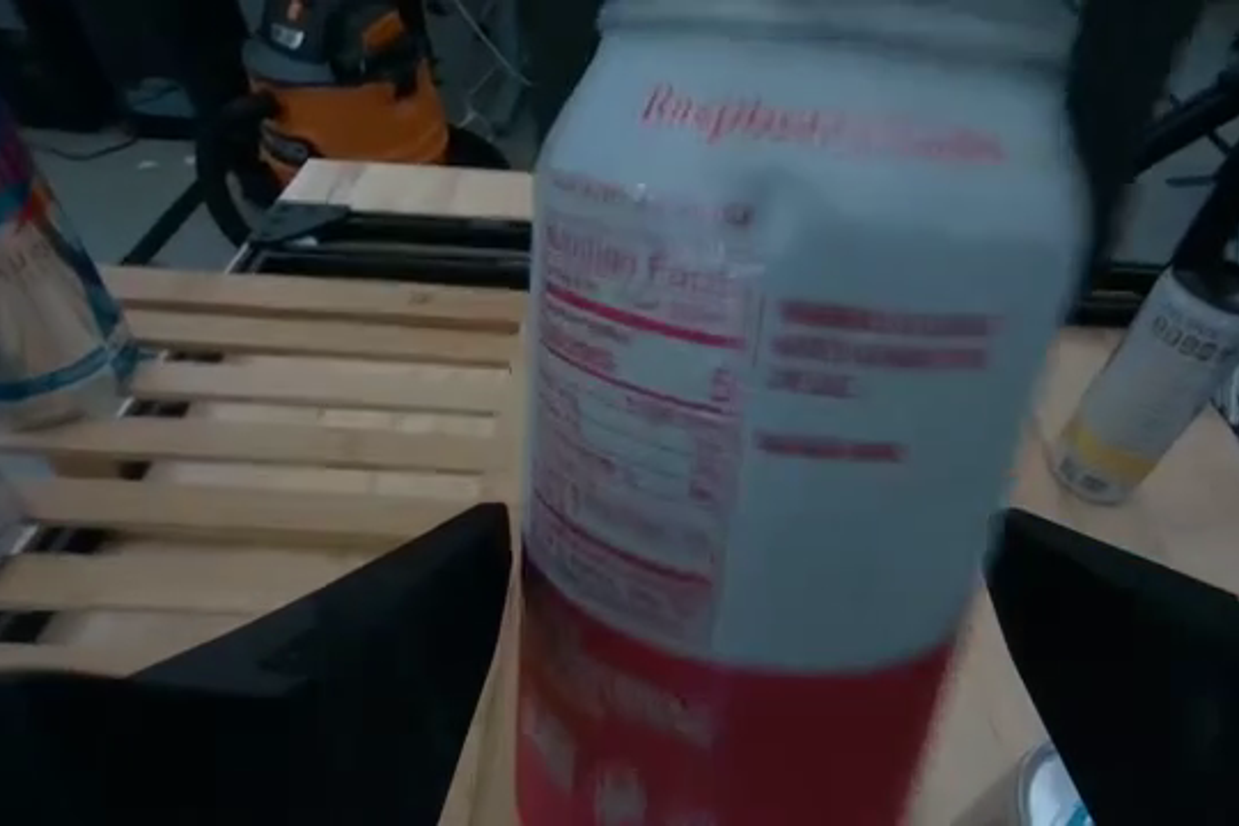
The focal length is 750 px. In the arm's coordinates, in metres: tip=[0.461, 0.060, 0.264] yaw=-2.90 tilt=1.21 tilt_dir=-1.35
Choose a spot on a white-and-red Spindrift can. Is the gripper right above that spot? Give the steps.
White-and-red Spindrift can: pixel (813, 205)
Spot straight below the gripper: (766, 549)
Error right in the image: about -0.002 m
Error up in the image: about -0.005 m, ignoring height (the point only appears above the landing spot because of the viewpoint)
Image right, in the arm's axes = (cos(yaw), sin(yaw)) = (cos(-2.90), sin(-2.90)) = (-0.971, -0.239)
Image up, in the arm's axes = (-sin(yaw), cos(yaw)) = (0.239, -0.971)
Move = error right * image right + error up * image up = -0.002 * (-0.971, -0.239) + (-0.005) * (0.239, -0.971) = (0.001, 0.005) m
Goal = tip + move = (0.461, 0.060) + (0.001, 0.005) = (0.462, 0.065) m
Length of the move = sqrt(0.001^2 + 0.005^2) = 0.005 m
Lined up (within 0.02 m)? 0.005 < 0.02, so yes
